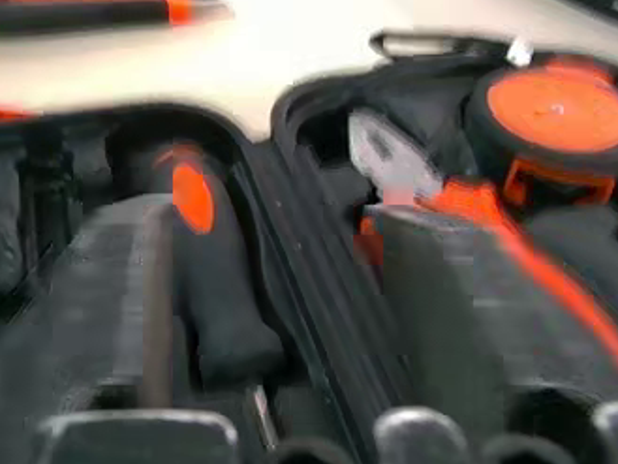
3D distance between the spot at x=6, y=25 and the spot at x=250, y=322: 221 millimetres.
the spot at x=62, y=314 camera distance: 82 millimetres.
direct distance the spot at x=136, y=354–the spot at x=139, y=102: 184 millimetres.
